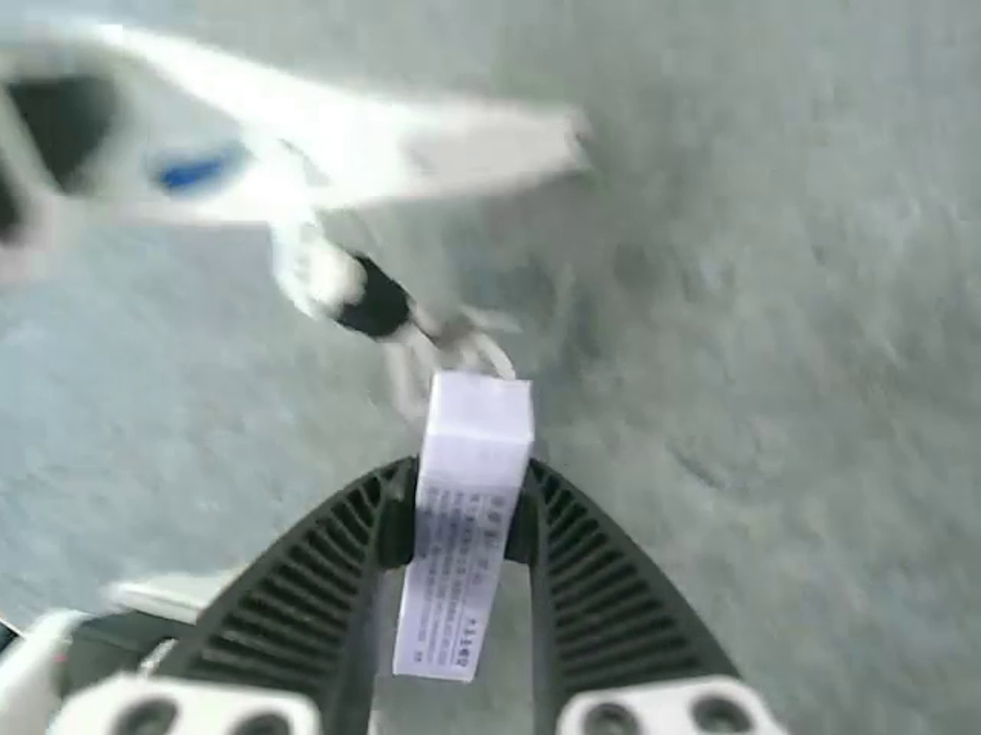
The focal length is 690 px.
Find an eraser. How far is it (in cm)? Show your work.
Location: (477, 431)
Edge pixels: (416, 520), (505, 534)
Size in pixels = √((505 - 416)² + (534 - 520)²) = 90 px
Real size ≈ 1.7 cm
Depth = focal length × real size / size in pixels = 690 × 1.7 / 90 = 13.0 cm
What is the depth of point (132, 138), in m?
0.417
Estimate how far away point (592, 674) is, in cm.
8.5
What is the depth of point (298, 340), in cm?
36.6
